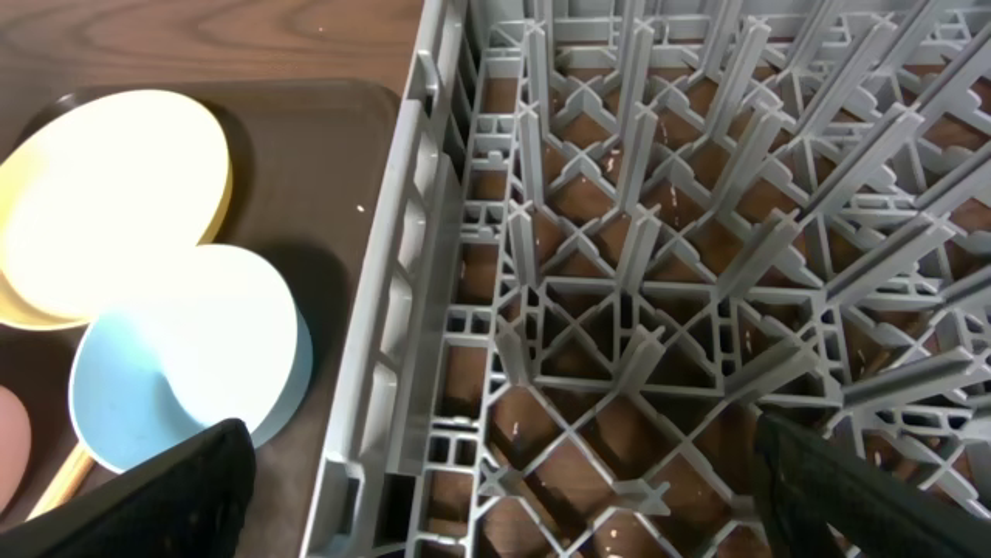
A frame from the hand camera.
Q: The dishwasher rack at (x=620, y=310) within 10 in of the fingers' ends?
[1] No [2] Yes
A: 2
